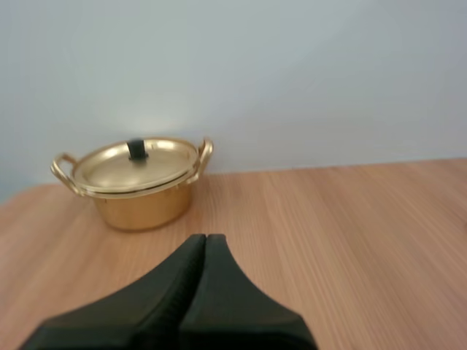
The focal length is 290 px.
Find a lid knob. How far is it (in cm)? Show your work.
Location: (135, 145)
Endpoints: (135, 139), (139, 160)
Size in pixels = sqrt((139 - 135)**2 + (160 - 139)**2) = 21 px
Actual size ~ 2.8 cm
Distance = focal length * actual size / size in pixels = 290 * 2.8 / 21 = 38.7 cm
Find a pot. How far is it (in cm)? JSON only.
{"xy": [139, 180], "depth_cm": 34.5}
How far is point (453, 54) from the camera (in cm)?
43.3
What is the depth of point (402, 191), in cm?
43.0
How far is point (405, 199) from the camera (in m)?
0.412
